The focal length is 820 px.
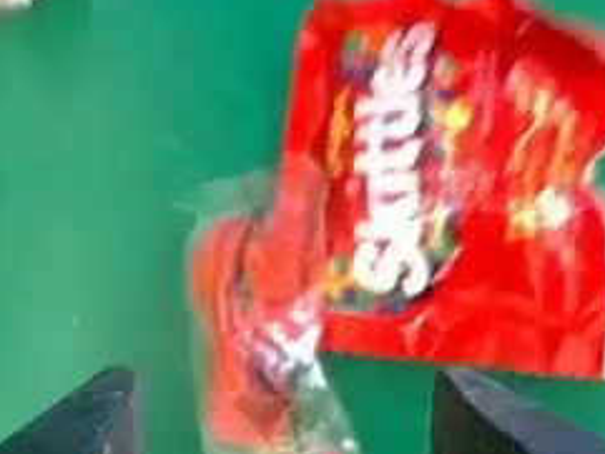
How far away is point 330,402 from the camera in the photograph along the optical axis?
0.520 feet

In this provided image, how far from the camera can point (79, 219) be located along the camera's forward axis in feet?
0.580

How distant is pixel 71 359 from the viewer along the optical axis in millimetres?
169

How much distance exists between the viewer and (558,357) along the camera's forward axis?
162mm

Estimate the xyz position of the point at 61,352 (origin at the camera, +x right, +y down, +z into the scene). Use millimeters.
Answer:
(-52, 27, 169)

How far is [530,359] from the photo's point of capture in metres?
0.162

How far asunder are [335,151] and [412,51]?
1.02 inches

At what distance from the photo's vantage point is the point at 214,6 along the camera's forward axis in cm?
18.9

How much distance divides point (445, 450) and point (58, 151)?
4.59 inches

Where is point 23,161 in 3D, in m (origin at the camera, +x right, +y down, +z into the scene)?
(-0.063, -0.015, 0.180)

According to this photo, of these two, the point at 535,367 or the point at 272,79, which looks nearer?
the point at 535,367

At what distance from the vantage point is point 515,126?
0.167m

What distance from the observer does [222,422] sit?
16.1 centimetres

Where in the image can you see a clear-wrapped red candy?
(272, 395)

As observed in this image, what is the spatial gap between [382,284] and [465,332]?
19 millimetres

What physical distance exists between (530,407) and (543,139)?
0.087 m
